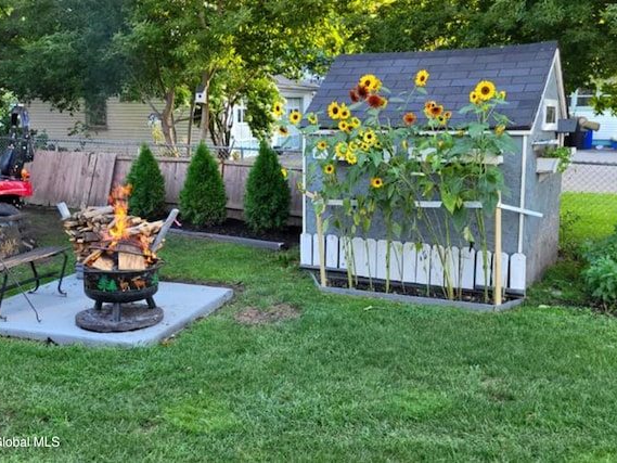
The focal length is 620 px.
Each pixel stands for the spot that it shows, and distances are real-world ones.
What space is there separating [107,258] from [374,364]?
6.71ft

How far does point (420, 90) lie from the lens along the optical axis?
507 centimetres

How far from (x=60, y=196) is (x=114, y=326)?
24.8ft

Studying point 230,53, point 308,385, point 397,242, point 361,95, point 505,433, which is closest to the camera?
point 505,433

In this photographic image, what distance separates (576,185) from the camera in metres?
14.1

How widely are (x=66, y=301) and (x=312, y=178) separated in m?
2.46

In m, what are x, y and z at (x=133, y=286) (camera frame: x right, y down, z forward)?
(-1.27, 0.40, 4.48)

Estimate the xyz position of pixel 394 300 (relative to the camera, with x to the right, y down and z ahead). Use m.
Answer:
(0.76, 0.62, 5.53)

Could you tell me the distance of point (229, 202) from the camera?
9220mm

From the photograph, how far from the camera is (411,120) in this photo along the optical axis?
5.15 m

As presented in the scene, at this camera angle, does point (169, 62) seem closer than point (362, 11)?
No

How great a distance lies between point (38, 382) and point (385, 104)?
3.42 meters

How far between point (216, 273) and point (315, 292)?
1.23 meters

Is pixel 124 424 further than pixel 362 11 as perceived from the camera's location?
No

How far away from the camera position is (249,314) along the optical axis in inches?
201

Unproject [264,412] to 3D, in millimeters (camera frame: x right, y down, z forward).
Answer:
(-240, 977, 3334)

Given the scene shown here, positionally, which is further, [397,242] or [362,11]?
[362,11]

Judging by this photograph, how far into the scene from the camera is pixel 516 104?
544cm

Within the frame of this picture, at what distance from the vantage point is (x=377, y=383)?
3722 mm

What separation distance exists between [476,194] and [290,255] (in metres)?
2.70

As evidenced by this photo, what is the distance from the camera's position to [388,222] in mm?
5621

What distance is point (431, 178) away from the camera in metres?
5.50

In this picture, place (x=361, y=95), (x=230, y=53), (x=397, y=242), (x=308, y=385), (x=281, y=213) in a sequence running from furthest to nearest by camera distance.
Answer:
(x=230, y=53) → (x=281, y=213) → (x=397, y=242) → (x=361, y=95) → (x=308, y=385)
